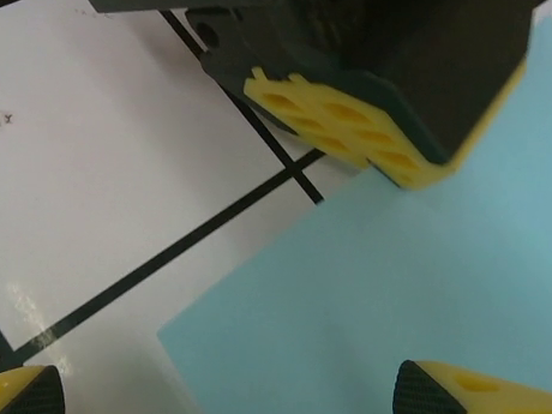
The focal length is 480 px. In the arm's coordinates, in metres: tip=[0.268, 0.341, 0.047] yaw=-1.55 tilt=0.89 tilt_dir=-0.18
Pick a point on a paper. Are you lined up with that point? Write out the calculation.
Paper: at (474, 273)
Where the gripper would land if lowered vertically: (197, 397)
Gap right in the picture ≈ 0.093 m
Gap up in the picture ≈ 0.037 m
Picture right, in the arm's axes = (cos(yaw), sin(yaw)) = (cos(-1.55), sin(-1.55)) = (0.021, -1.000)
Picture up, in the arm's axes = (-sin(yaw), cos(yaw)) = (1.000, 0.021)
Move = gap right × picture right + gap up × picture up = 0.093 × (0.021, -1.000) + 0.037 × (1.000, 0.021) = (0.039, -0.092) m
Target = tip + move = (0.268, 0.341) + (0.039, -0.092) = (0.307, 0.249) m
Length of the move = √(0.039² + (-0.092)²) = 0.100 m
Lined up (within 0.02 m)? 0.100 ≥ 0.02, so no
